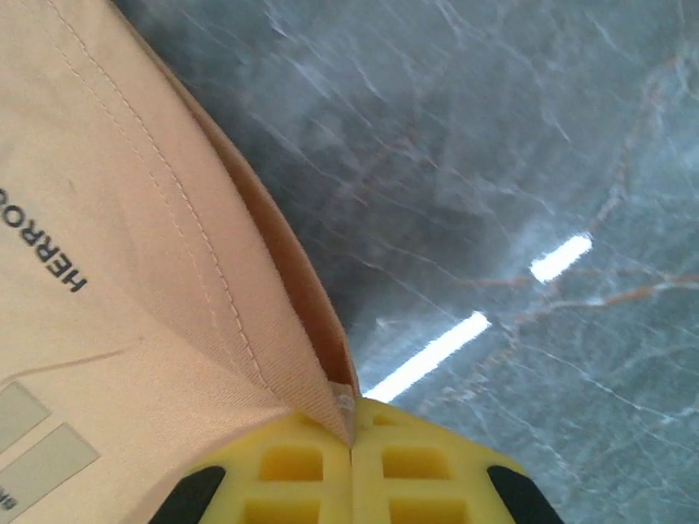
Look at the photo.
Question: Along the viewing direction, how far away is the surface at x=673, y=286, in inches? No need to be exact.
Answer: 5 in.

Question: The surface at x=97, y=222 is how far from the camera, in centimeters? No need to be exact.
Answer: 12 cm.

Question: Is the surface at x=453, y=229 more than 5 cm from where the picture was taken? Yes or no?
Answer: Yes.

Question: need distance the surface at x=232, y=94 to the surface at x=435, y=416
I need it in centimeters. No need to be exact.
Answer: 11 cm.

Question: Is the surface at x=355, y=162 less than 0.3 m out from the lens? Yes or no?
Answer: Yes.

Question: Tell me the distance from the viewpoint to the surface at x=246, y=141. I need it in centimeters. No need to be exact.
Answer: 11 cm.

